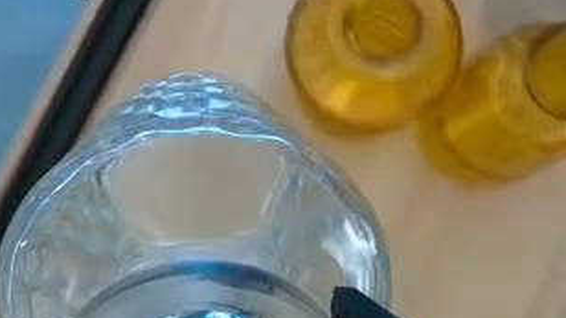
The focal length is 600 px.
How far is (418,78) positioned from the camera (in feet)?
0.772

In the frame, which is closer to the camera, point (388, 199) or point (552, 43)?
point (552, 43)

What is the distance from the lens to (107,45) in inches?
14.32

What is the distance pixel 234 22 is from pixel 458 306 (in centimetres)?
20.9

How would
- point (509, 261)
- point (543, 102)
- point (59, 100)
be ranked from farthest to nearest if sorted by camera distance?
point (59, 100), point (509, 261), point (543, 102)

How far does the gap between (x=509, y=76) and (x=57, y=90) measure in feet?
0.844

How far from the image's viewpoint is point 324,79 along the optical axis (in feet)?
0.783

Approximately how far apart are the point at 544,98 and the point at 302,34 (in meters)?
0.091

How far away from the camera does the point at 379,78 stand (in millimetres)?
231

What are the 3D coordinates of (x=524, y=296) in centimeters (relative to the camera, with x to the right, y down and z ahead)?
(12.4, 7.2, 31.3)

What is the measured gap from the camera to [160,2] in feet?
1.227

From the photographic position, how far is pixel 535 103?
220 mm

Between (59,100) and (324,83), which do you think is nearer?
(324,83)

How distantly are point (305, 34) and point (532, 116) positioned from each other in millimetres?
89

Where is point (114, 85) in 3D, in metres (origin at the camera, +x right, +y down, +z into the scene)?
(-0.105, -0.045, 0.367)

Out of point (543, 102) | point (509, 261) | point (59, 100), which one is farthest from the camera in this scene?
point (59, 100)

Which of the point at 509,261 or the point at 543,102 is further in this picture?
the point at 509,261

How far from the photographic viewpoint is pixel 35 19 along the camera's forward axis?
4.082ft

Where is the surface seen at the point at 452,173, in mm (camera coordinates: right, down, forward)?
(85, 8, 311)

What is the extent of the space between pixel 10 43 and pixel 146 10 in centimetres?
100.8

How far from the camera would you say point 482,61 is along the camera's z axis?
0.243m

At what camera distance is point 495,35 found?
1.107ft
